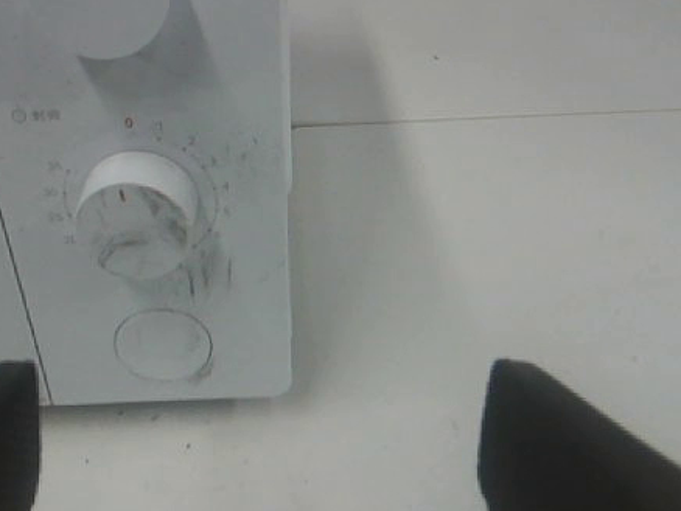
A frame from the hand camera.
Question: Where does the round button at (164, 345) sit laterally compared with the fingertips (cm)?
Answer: left by 3.3 cm

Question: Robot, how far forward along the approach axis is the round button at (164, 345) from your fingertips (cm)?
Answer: 14.9 cm

